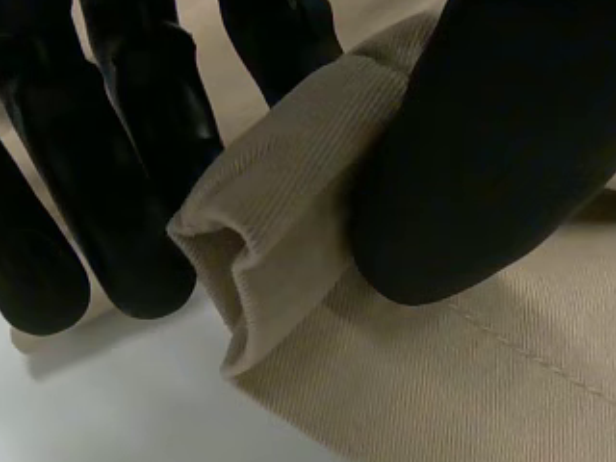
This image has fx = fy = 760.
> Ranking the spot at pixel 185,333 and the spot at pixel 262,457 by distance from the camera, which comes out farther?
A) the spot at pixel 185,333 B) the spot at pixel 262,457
A
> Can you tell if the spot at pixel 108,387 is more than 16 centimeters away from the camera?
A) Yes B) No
A
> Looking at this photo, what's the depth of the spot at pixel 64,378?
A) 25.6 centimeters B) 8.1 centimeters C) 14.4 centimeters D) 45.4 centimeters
A
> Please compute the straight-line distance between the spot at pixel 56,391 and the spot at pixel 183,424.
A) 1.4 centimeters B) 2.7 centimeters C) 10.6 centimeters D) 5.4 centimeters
D
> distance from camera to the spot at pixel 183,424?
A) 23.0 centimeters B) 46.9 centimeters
A
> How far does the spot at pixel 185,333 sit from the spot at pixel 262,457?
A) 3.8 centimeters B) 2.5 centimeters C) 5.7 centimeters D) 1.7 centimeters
C
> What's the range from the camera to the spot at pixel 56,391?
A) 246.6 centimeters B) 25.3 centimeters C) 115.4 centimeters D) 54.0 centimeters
B
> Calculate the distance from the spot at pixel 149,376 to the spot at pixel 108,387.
1.5 centimeters
